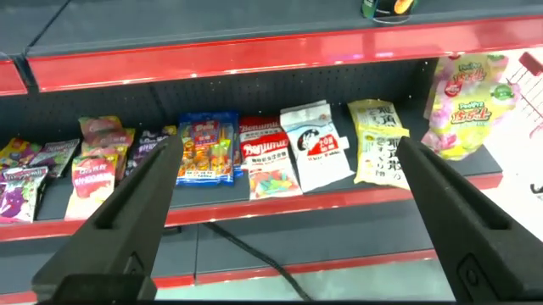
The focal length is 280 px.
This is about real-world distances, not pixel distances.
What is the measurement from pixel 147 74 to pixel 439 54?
14.65 inches

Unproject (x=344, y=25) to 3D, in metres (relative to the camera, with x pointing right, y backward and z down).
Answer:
(0.090, -0.336, -0.160)

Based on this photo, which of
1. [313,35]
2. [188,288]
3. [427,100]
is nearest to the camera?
[313,35]

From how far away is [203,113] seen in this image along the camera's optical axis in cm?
79.1

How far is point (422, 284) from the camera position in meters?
1.027

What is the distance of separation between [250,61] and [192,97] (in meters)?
0.463

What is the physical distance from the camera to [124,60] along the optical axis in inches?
13.25

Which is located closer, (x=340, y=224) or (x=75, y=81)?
(x=75, y=81)

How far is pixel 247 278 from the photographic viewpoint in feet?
3.211

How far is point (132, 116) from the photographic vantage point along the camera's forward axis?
80.2 centimetres

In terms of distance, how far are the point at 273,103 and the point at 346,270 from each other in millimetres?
691

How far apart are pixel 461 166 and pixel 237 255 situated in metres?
0.736

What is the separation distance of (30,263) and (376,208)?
1267mm

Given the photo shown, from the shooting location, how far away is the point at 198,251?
3.270 ft

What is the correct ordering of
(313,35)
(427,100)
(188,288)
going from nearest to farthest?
(313,35) < (427,100) < (188,288)

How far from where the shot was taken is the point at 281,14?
361mm

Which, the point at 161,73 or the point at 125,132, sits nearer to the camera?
the point at 161,73

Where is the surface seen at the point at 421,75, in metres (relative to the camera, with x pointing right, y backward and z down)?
(0.429, -0.789, -0.235)

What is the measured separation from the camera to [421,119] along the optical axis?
2.619 feet

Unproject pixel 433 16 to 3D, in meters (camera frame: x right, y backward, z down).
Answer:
(0.200, -0.341, -0.175)

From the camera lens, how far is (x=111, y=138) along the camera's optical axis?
789 millimetres

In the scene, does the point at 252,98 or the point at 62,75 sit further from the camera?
the point at 252,98

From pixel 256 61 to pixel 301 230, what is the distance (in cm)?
79.2
